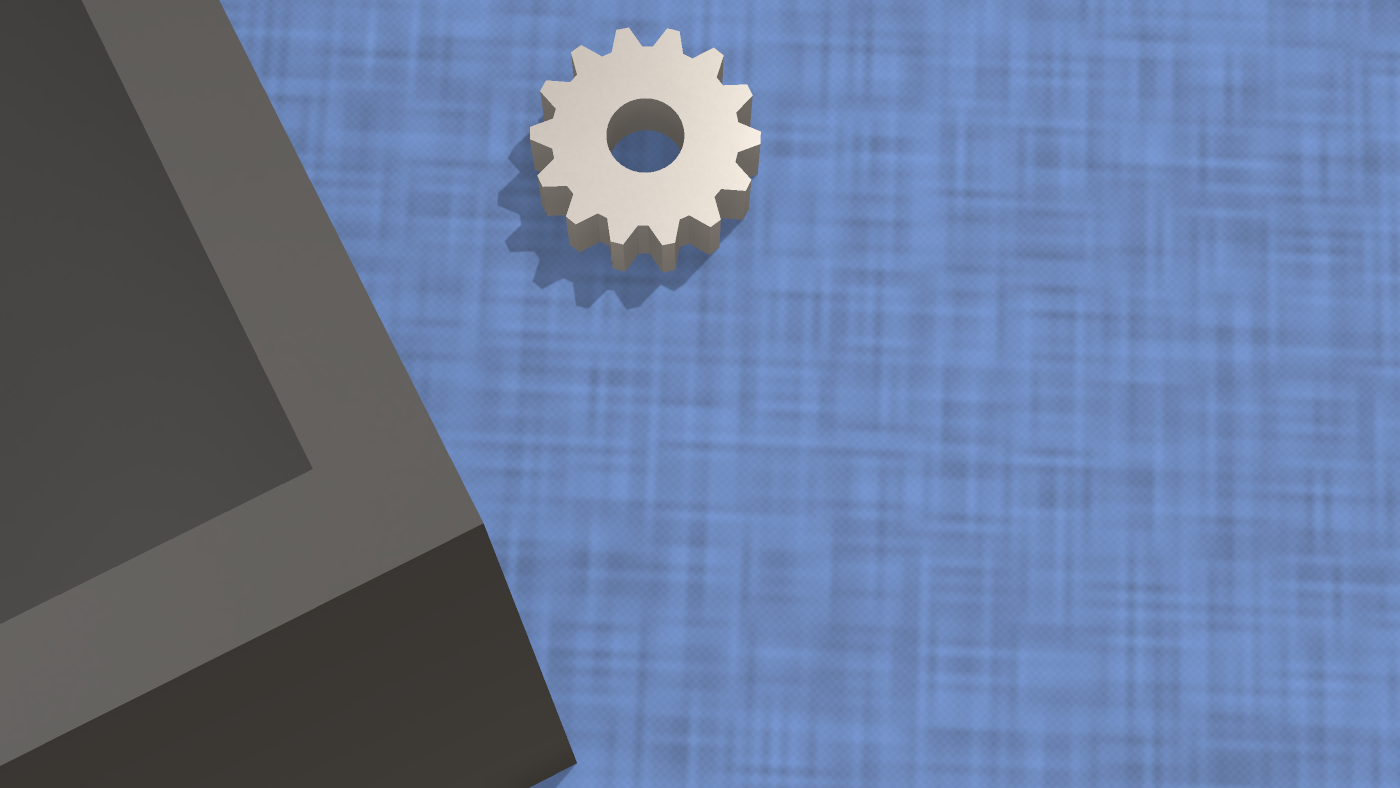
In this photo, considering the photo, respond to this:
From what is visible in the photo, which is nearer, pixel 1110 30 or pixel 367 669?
pixel 367 669

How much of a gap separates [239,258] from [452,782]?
16.5 centimetres

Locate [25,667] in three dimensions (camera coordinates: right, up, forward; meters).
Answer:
(-0.056, -0.023, 0.226)

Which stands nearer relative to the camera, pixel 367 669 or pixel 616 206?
pixel 367 669

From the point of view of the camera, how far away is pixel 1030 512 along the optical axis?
0.45 metres

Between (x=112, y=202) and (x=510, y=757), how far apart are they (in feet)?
0.43

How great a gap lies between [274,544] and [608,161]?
22.7 centimetres

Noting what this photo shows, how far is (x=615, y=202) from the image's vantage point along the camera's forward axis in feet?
1.47

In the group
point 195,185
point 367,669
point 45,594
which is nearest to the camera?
point 195,185

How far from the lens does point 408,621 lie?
25.3 centimetres

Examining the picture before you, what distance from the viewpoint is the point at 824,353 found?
18.07 inches

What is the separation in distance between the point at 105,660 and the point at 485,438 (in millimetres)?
230

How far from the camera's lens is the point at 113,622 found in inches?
8.92

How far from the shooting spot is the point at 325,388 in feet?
0.76

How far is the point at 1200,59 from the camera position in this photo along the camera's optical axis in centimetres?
47.1

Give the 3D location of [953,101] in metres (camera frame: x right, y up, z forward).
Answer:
(0.044, 0.051, 0.469)

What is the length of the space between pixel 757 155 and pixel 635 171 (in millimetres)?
22

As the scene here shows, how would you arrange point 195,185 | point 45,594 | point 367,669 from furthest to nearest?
point 45,594 > point 367,669 > point 195,185

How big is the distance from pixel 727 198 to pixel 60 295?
4.48 inches

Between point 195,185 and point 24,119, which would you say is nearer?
point 195,185

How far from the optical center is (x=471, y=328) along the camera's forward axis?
459mm

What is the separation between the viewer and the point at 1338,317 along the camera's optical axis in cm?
46.1

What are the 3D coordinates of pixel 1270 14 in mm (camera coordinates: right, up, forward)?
(100, 66, 473)
